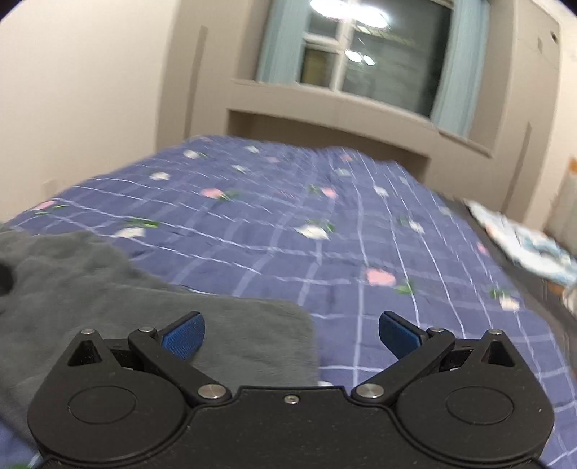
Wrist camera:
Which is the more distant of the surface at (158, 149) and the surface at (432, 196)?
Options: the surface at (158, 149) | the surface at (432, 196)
the surface at (158, 149)
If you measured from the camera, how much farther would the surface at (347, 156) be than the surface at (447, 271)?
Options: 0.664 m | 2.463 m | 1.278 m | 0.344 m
0.664 m
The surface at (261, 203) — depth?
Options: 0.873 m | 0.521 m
0.521 m
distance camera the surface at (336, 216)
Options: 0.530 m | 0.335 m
0.530 m
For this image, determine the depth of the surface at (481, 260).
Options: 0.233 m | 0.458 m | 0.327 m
0.458 m
